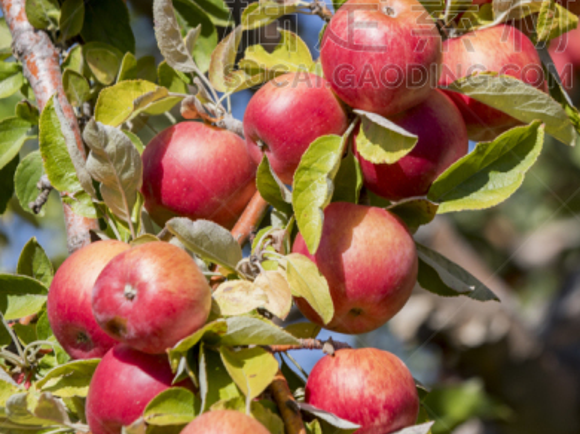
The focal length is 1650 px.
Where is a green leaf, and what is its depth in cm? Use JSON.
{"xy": [516, 101], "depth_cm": 94.4}
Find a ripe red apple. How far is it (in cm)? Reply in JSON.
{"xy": [381, 52], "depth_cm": 91.5}
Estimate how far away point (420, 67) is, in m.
0.93
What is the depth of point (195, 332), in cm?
88.4
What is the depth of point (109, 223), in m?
1.00
